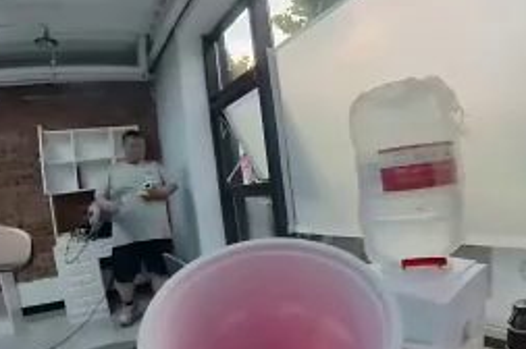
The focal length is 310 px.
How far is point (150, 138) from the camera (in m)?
3.659
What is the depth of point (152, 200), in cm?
250.8
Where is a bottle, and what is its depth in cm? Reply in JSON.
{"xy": [402, 123], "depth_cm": 65.3}
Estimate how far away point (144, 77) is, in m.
3.500
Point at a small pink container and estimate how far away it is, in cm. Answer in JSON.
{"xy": [269, 345], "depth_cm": 11.6}
